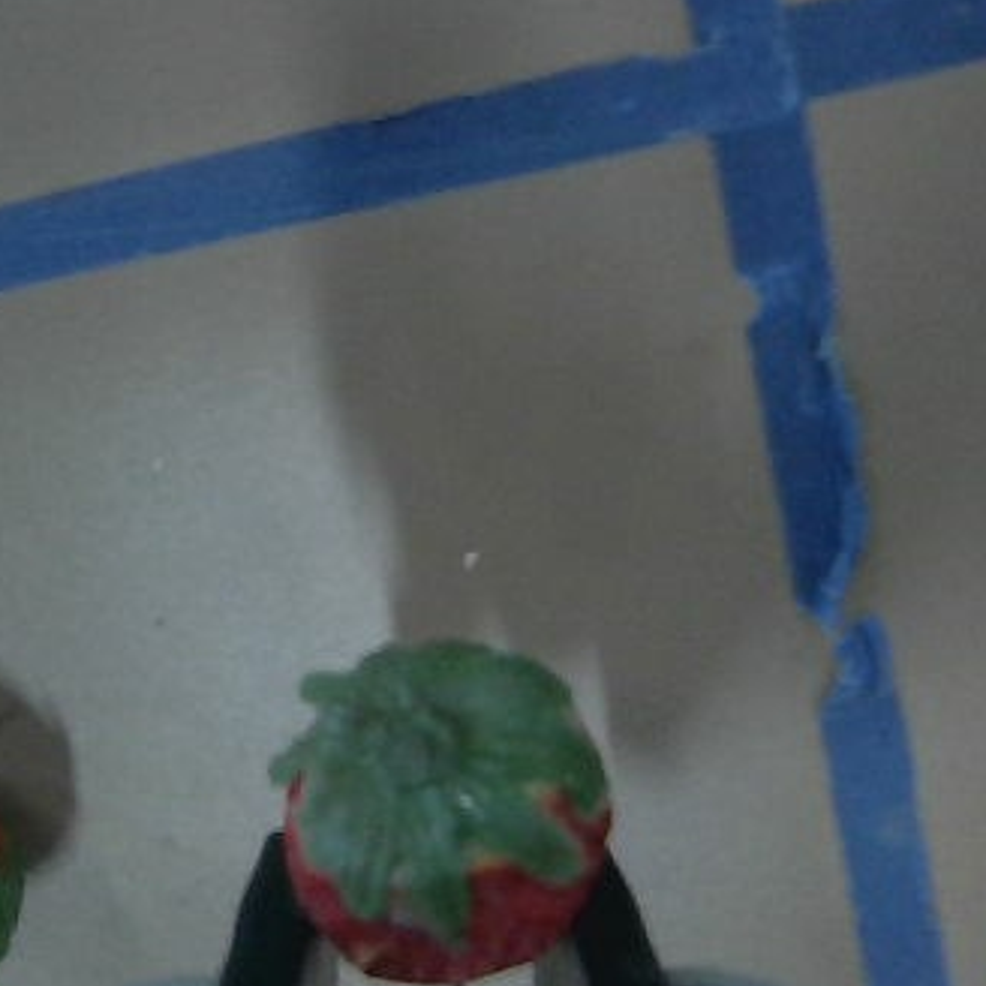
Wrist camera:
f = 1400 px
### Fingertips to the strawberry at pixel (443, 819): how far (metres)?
About 0.033 metres.

